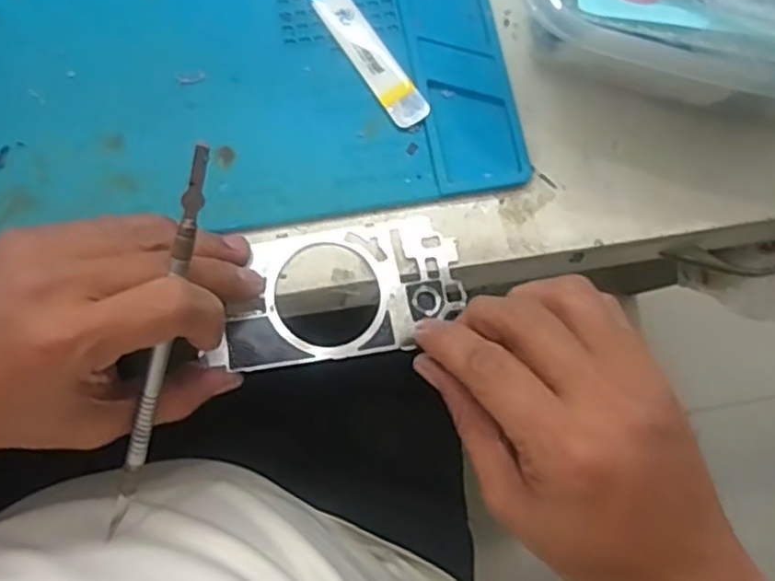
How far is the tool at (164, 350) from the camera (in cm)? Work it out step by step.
Edges: (200, 144), (113, 536)
Physical span parallel to the image plane ~ 17.1 cm
Span in the image = sqrt((200 - 113)**2 + (536 - 144)**2) = 402 px
Focal length ~ 690 px
Depth = focal length * physical span / span in the image = 690 * 17.1 / 402 = 29.4 cm
